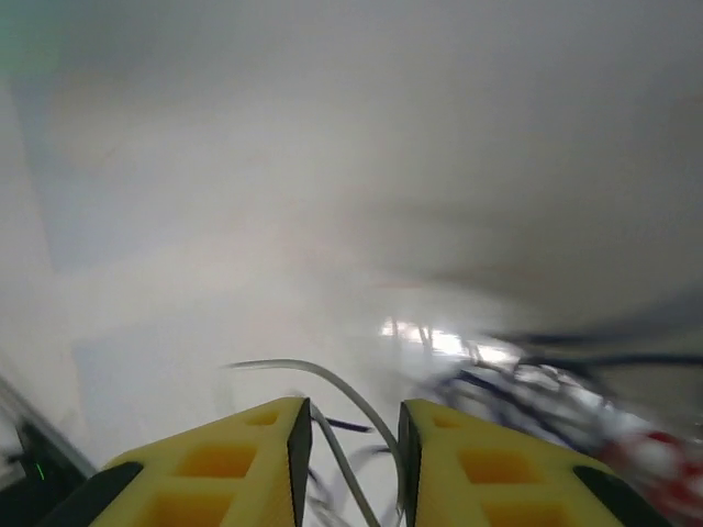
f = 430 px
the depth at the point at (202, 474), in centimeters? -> 6.9 centimeters
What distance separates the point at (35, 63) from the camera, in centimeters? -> 23.3 centimeters
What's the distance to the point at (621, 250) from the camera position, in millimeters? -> 87 millimeters
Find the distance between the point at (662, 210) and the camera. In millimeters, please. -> 82 millimeters
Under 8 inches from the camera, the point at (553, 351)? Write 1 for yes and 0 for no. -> 1
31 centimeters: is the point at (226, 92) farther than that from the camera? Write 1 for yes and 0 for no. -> 0
